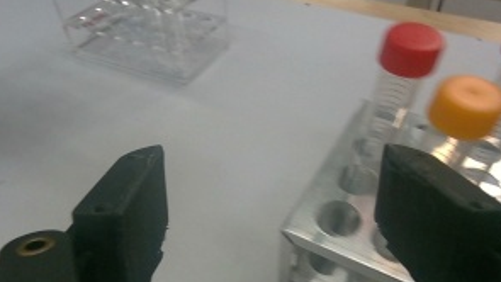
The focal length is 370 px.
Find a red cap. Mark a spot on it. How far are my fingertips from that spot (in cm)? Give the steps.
Where the fingertips would meet: at (275, 196), depth ≈ 11.2 cm
Red cap: at (411, 46), depth ≈ 12.6 cm
Ahead = object depth - fingertip depth = 12.6 - 11.2 = 1.4 cm
Right of the fingertips ≈ 4.8 cm
Down from the fingertips ≈ -5.0 cm
Distance = √(ahead² + right² + down²) = √(1.4² + 4.8² + (-5.0)²) = 7.1 cm
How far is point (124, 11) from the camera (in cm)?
33.4
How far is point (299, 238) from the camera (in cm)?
14.6
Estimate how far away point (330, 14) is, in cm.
44.8
